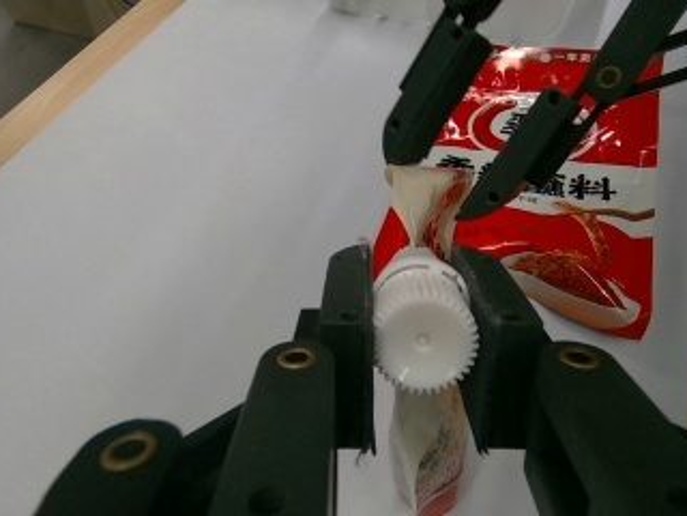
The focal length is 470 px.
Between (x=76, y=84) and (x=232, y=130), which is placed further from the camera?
(x=76, y=84)

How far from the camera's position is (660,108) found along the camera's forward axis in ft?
1.046

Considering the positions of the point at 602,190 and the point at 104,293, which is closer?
the point at 602,190

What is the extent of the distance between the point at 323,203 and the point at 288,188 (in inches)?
1.16

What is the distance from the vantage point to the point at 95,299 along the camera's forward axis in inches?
11.90

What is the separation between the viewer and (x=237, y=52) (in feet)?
1.399

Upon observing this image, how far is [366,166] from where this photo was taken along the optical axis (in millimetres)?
329

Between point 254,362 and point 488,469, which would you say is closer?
point 488,469

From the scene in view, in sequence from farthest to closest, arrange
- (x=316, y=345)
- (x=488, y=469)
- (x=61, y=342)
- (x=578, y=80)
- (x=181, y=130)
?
(x=181, y=130) → (x=578, y=80) → (x=61, y=342) → (x=488, y=469) → (x=316, y=345)

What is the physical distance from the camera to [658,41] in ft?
0.330

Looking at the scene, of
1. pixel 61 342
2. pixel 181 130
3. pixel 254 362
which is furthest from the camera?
pixel 181 130

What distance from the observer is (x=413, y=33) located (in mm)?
405

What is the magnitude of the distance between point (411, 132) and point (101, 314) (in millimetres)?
248

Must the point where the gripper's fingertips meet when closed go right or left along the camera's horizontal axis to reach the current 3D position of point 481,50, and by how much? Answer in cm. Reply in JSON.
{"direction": "right", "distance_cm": 2.1}

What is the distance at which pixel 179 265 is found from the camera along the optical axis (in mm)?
307

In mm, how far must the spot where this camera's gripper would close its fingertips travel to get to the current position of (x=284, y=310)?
174

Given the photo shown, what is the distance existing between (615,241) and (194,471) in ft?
0.828

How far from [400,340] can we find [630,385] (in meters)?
0.038

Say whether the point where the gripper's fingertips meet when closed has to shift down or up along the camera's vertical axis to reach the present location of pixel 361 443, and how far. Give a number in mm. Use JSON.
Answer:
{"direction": "down", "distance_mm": 24}

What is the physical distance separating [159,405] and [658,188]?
325 millimetres

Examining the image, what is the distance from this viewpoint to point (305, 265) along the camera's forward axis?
0.293m

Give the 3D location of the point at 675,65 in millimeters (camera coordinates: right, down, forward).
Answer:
(248, -143, 334)

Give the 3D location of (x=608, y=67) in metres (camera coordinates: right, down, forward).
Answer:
(0.063, -0.045, 0.107)

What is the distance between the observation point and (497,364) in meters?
0.077

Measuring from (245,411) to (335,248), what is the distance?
23.6cm

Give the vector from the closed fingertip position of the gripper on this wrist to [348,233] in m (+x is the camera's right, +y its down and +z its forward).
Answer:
(-0.011, -0.023, 0.189)

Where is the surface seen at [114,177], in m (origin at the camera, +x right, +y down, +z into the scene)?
(-0.173, -0.061, 0.360)
